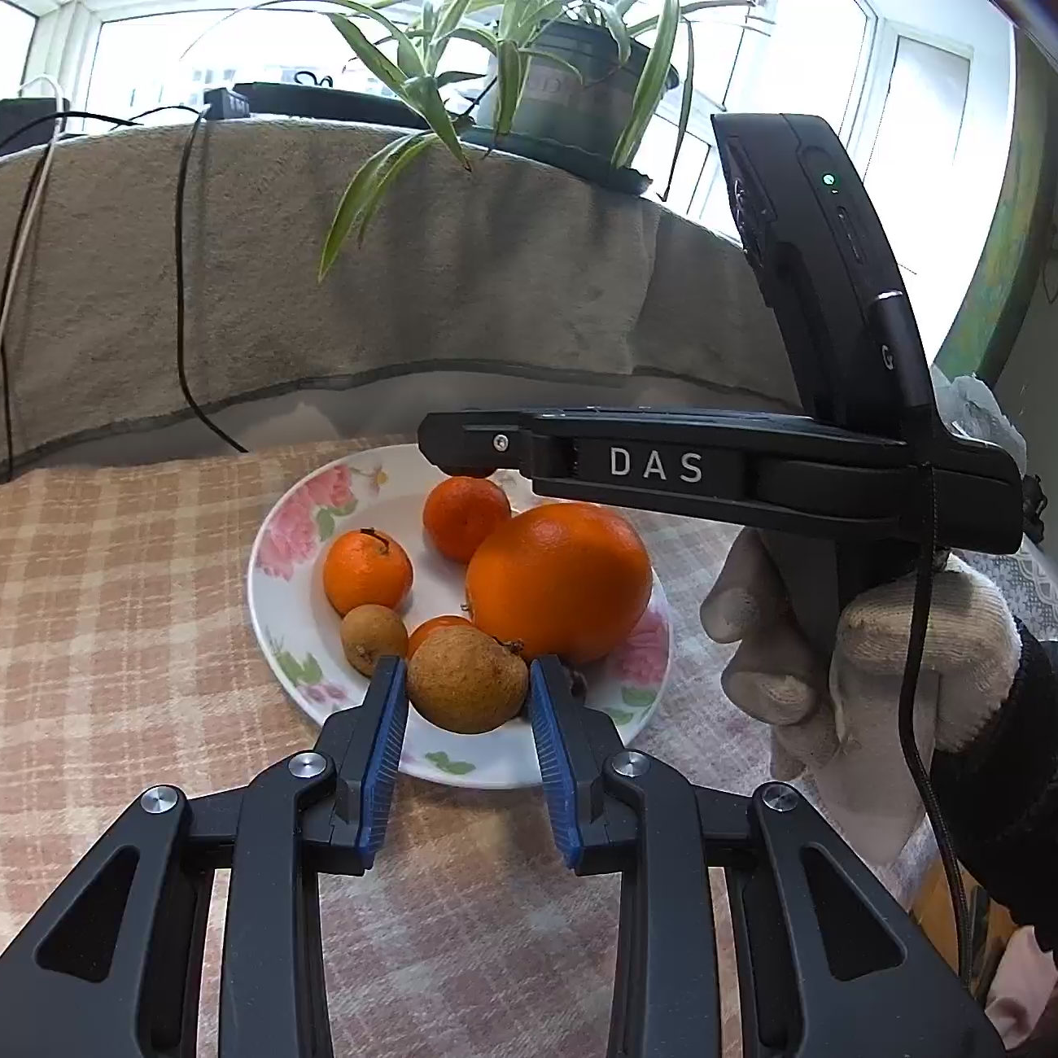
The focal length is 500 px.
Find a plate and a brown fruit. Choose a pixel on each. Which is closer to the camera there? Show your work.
Plate: at (284, 603), depth: about 17.8 cm
Brown fruit: at (469, 680), depth: about 10.9 cm
Compare the depths: 10.9 < 17.8
Closer: brown fruit
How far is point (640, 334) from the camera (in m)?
0.37
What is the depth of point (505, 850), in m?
0.15
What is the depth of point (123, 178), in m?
0.15
